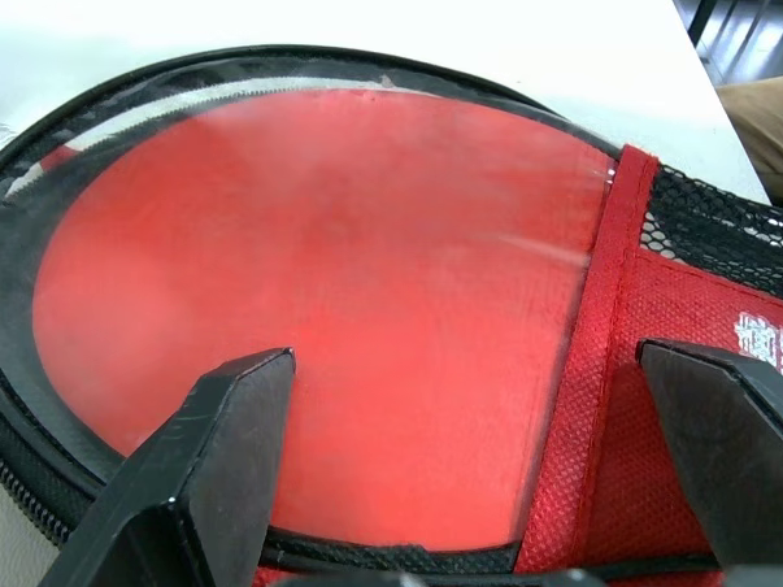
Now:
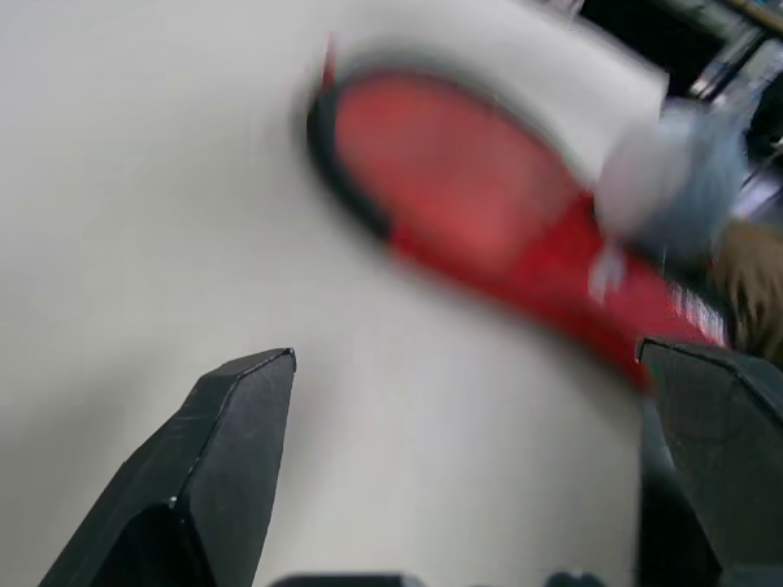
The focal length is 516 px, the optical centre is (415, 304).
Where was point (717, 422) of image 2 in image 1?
on the gripper
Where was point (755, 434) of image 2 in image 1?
on the gripper
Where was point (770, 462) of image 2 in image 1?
on the gripper
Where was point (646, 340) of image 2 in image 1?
on the gripper
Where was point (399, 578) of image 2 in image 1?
on the gripper
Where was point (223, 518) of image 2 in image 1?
on the gripper
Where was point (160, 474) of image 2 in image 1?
on the gripper
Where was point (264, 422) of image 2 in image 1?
on the gripper
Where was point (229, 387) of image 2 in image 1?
on the gripper
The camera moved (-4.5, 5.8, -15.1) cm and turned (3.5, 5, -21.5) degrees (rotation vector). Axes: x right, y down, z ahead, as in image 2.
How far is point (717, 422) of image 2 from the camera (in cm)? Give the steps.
Same point in image 1: it moves with the camera, so can't triangulate
Estimated depth ≈ 7.8 cm
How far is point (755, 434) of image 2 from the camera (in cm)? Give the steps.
Same point in image 1: it moves with the camera, so can't triangulate
Estimated depth ≈ 6.9 cm
